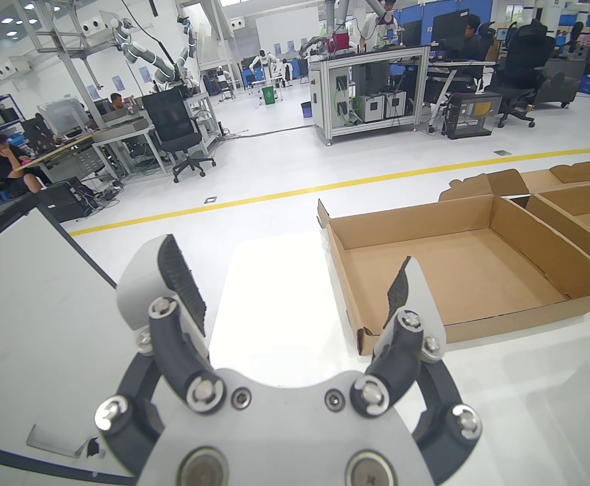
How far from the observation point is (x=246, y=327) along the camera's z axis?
344mm

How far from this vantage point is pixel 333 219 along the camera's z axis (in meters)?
0.417

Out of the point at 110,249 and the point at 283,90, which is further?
the point at 283,90

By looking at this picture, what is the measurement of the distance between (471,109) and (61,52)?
553.8 cm

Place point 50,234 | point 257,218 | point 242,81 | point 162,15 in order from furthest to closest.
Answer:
point 242,81
point 162,15
point 257,218
point 50,234

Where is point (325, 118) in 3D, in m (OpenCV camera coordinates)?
(0.493, -1.660, 2.842)

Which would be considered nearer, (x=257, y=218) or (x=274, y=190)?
(x=257, y=218)

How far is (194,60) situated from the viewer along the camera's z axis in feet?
12.954

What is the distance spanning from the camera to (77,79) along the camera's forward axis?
301.1cm

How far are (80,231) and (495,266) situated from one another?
10.896 feet

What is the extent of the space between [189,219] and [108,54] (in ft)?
12.026

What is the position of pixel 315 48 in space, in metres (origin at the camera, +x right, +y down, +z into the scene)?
(0.494, -3.492, 3.738)

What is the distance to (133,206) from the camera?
2.583 metres

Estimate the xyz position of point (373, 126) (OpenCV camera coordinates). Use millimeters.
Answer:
(1142, -1579, 2868)

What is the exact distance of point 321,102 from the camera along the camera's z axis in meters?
2.760

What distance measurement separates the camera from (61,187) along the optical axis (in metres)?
2.424

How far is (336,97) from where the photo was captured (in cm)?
277.1

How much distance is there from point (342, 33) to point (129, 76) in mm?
3435

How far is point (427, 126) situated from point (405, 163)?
114.1cm

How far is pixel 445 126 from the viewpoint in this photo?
257.6 centimetres

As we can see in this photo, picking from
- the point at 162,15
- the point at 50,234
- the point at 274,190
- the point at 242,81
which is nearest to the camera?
the point at 50,234

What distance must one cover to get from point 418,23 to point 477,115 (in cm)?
147.3

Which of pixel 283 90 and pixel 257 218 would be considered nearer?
pixel 257 218
